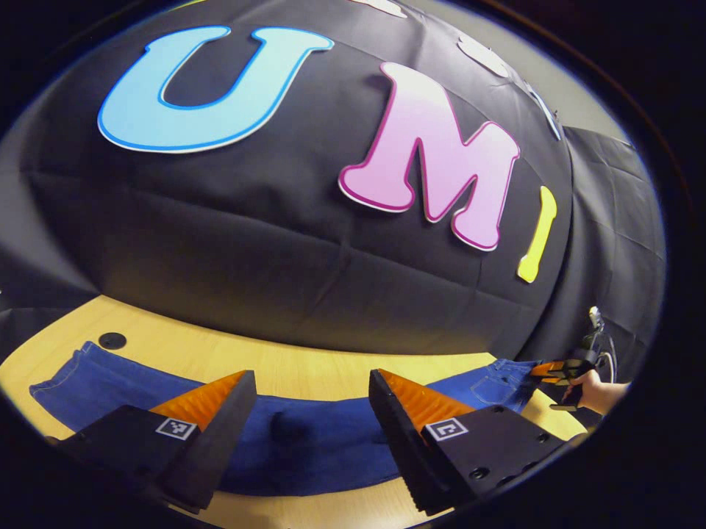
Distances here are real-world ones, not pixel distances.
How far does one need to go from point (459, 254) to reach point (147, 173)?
550mm

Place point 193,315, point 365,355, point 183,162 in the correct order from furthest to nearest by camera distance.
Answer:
1. point 365,355
2. point 193,315
3. point 183,162

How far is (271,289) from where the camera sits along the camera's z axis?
0.34m

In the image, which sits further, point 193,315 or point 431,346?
point 431,346

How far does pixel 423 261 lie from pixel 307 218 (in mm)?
218

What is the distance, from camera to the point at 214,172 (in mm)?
248

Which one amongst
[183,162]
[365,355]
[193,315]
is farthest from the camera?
[365,355]

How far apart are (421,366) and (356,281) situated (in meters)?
0.29

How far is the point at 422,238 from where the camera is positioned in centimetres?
38.6

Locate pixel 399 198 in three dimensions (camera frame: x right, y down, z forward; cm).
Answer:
(7.3, -11.4, 34.1)

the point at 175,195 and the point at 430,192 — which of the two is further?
the point at 430,192

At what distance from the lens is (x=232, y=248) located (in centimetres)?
30.2

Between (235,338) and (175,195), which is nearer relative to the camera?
(175,195)

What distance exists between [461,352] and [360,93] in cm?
70.8

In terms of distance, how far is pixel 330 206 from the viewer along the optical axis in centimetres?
31.8

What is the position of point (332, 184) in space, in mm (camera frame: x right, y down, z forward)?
(-25, -124, 305)

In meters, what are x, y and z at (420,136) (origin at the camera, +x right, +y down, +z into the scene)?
(0.116, -0.228, 0.313)

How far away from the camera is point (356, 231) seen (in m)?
0.35

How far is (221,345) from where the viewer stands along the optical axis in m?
0.32

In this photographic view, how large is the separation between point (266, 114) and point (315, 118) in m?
0.07

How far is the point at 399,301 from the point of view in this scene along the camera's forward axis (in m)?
0.42

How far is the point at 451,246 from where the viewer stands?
412 millimetres
